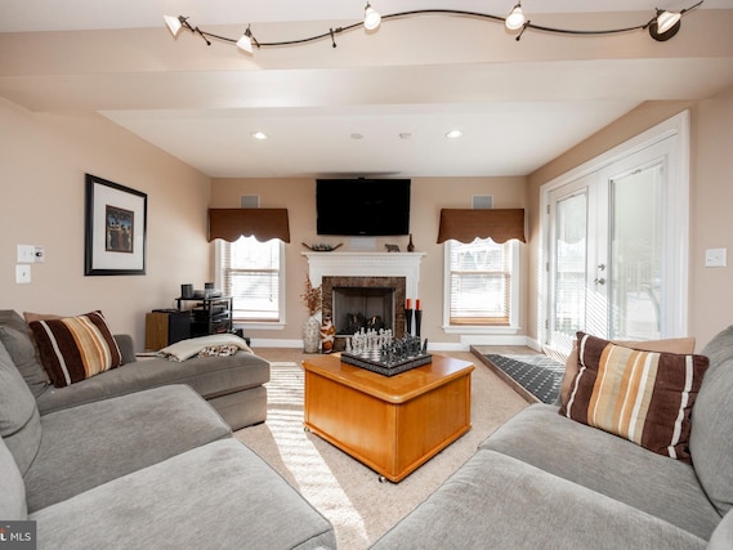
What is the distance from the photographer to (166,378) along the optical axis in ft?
6.63

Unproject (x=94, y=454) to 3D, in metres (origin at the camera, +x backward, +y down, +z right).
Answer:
(-1.21, 0.67, -1.01)

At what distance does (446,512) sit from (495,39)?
2.15 m

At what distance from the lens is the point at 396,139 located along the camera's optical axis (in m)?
3.38

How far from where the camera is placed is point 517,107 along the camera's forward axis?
8.90 feet

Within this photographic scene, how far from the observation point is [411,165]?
4.19m

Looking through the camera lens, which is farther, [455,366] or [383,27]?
[455,366]

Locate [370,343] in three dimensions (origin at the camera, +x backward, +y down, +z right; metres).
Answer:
(-2.54, 0.52, 0.03)

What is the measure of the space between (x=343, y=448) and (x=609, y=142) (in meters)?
3.44

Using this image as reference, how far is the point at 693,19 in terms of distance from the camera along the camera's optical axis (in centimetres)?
175

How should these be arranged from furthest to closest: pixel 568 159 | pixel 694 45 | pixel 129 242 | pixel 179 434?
pixel 568 159
pixel 129 242
pixel 694 45
pixel 179 434

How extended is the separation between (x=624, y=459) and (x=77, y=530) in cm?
170

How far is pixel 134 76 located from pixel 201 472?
6.96ft

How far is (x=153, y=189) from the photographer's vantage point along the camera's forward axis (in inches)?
137

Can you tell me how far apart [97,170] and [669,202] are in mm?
4540

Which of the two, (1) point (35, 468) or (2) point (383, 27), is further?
(2) point (383, 27)

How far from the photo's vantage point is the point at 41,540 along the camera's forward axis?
2.54 feet

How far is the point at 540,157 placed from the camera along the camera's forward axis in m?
3.91

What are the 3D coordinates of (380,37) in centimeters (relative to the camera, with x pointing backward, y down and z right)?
(-180, -129, 8)

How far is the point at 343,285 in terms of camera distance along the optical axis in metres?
4.60

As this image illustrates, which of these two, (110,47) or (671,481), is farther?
(110,47)

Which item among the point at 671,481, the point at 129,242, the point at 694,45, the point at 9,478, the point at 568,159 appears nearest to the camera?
the point at 9,478

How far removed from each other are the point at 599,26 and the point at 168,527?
2.76 meters
